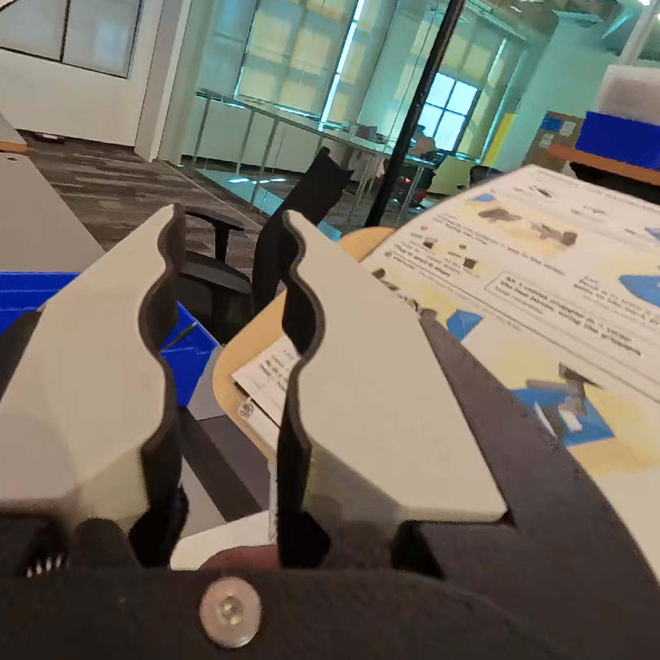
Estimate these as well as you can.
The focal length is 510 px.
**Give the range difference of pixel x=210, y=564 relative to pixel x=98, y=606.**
36.1cm.

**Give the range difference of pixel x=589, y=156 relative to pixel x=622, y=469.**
106.8cm.

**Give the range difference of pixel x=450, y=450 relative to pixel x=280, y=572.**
2.1cm.

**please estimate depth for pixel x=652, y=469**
36.0cm.

